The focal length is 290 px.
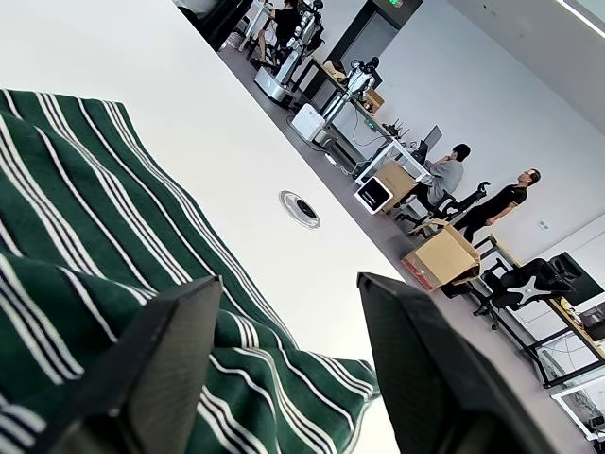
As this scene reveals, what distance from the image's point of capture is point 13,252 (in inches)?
4.59

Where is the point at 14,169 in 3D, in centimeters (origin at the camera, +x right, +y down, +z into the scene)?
(-14.1, -3.9, 14.0)

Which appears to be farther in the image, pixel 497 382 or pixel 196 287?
pixel 196 287

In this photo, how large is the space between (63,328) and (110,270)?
0.137 ft

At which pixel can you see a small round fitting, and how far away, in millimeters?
(298, 208), 368 millimeters

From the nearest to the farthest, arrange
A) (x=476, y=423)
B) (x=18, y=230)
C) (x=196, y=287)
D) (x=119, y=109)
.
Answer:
(x=476, y=423)
(x=196, y=287)
(x=18, y=230)
(x=119, y=109)

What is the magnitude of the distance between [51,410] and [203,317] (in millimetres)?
58

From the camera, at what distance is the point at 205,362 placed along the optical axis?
8.8cm

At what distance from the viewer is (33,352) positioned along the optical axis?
3.80 inches

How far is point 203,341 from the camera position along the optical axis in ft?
0.284

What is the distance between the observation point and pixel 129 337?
0.202 ft

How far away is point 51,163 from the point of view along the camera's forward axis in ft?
0.515

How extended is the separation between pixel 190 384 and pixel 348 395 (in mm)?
121

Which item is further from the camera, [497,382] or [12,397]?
[12,397]

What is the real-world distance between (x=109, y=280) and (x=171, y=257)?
52 mm

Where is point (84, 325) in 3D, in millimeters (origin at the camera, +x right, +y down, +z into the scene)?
(-80, 29, 107)

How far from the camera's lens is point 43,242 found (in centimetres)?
12.7

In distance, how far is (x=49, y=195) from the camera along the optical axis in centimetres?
14.5
